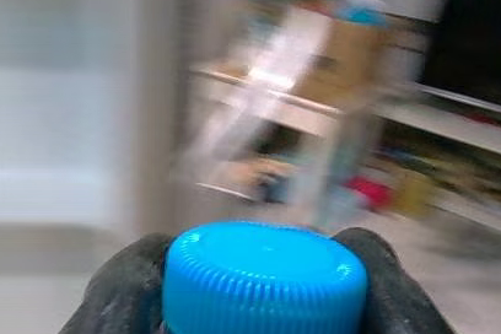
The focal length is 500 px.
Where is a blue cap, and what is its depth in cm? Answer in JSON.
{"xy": [264, 300], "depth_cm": 6.5}
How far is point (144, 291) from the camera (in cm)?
7.3
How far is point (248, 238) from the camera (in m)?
0.08
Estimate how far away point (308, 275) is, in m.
0.07
